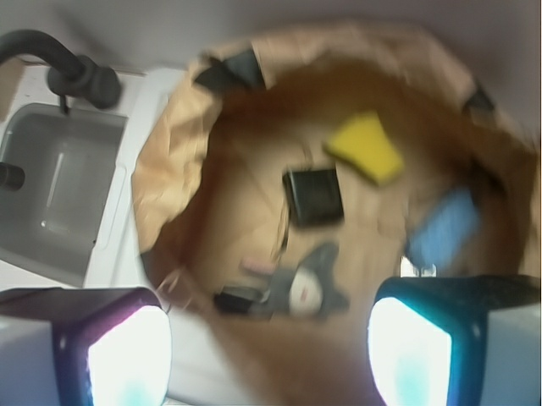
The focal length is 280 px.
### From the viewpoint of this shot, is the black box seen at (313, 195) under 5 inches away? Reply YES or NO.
NO.

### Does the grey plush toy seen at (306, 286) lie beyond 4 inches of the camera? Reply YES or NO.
YES.

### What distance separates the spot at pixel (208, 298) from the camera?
Close to 9.6 inches.

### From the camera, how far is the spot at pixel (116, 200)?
It's roughly 10.4 inches from the lens.

